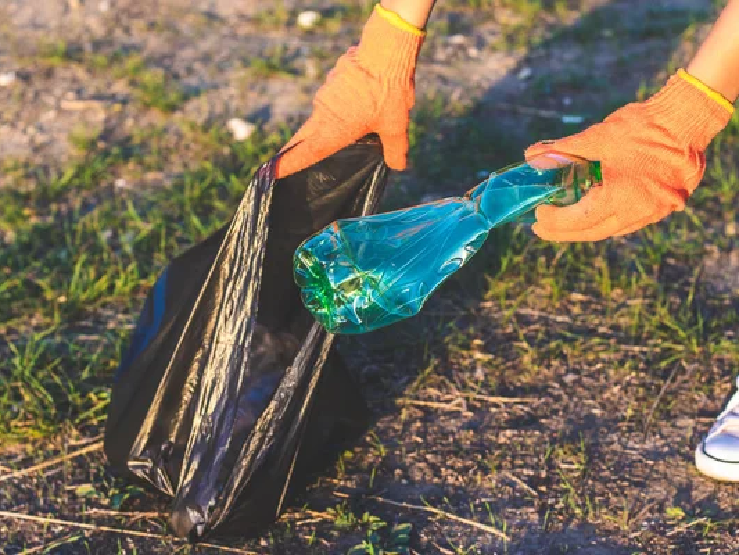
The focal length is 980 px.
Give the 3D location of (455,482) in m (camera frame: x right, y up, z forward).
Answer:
(0.19, -0.46, 2.18)

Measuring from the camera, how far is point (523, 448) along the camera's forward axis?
226cm

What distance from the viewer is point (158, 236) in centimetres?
300

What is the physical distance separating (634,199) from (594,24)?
267 cm

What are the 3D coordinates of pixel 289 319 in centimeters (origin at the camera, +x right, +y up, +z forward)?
(-17, -9, 203)

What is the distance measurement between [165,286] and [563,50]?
241 cm

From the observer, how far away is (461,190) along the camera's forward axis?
316cm

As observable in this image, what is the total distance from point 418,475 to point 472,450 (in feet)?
0.49

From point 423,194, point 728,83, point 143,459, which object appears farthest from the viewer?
point 423,194

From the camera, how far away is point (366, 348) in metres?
2.56

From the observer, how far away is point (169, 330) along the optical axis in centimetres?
211

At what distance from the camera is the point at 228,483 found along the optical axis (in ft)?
6.41

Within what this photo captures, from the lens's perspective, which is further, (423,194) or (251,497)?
(423,194)

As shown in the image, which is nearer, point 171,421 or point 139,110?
point 171,421

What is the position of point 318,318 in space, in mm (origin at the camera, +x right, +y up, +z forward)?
(-100, -80, 1905)

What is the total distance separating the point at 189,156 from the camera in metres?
3.42

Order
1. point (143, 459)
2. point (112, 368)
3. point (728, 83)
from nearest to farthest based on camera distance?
point (728, 83)
point (143, 459)
point (112, 368)

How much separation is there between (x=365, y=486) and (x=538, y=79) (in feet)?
6.91

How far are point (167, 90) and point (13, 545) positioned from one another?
6.91ft

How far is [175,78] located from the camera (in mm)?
3875

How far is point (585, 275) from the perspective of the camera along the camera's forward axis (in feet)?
9.07

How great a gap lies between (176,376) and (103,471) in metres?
0.37

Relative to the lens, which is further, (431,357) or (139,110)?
(139,110)
